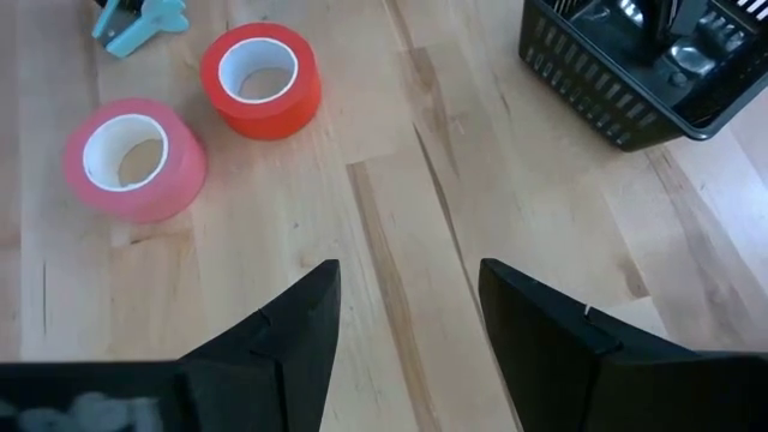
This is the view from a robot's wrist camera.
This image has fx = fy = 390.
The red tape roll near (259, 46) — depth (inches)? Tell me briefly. About 8.5 inches from the camera.
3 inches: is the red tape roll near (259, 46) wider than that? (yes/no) no
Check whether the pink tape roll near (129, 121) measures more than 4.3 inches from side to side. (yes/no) no
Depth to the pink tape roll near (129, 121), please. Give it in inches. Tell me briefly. Approximately 8.0 inches.
